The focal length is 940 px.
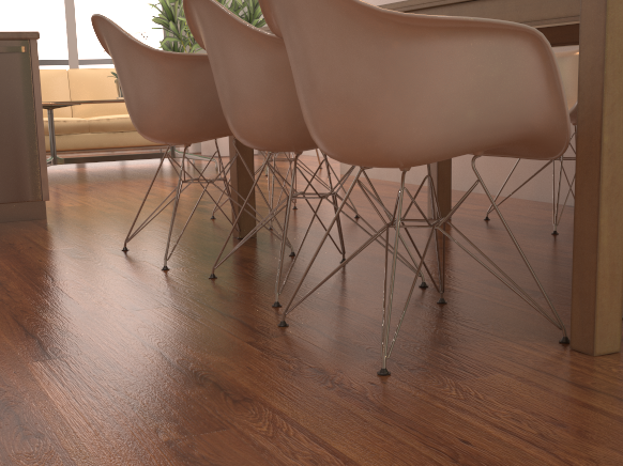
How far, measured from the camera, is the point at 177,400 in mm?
1811

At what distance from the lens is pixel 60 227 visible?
4.31 meters

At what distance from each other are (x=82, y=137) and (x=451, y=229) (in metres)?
4.73

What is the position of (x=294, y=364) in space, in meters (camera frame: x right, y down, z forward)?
(-0.04, 0.29, 2.03)

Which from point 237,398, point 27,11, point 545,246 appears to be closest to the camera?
point 237,398

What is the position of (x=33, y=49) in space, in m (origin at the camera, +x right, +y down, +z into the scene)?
(-1.32, -0.87, 4.48)

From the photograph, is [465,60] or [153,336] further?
[153,336]

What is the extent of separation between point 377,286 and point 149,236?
143 centimetres

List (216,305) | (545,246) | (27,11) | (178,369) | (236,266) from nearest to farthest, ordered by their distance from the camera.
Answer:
(178,369)
(216,305)
(236,266)
(545,246)
(27,11)

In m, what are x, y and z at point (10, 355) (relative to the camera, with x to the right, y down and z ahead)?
(-0.70, 0.28, 2.15)

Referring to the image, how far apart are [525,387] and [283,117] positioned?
1091 millimetres

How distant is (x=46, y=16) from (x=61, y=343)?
7842 mm

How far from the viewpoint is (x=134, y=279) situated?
3029 millimetres

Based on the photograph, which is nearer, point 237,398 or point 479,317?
point 237,398

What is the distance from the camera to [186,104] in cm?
317

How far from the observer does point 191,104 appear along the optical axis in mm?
3171

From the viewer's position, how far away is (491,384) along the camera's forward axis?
1876 millimetres

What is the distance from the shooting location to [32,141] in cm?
453

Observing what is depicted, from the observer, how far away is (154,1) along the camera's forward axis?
390 inches

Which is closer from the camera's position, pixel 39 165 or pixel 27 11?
pixel 39 165

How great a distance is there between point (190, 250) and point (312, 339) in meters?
1.41

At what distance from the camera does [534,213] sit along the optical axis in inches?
172

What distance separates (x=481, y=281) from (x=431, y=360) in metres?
0.87
